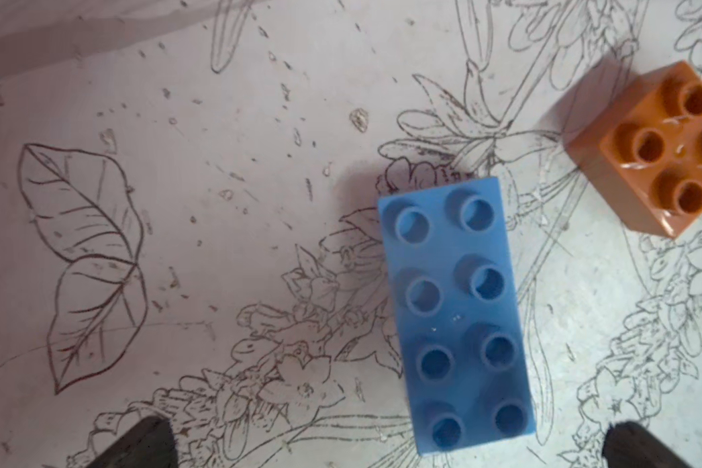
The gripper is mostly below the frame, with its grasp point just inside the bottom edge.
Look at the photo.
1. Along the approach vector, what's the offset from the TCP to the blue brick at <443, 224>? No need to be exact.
4 centimeters
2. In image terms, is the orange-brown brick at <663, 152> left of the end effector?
no
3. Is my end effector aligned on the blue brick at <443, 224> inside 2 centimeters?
no
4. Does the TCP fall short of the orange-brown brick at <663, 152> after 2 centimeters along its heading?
yes
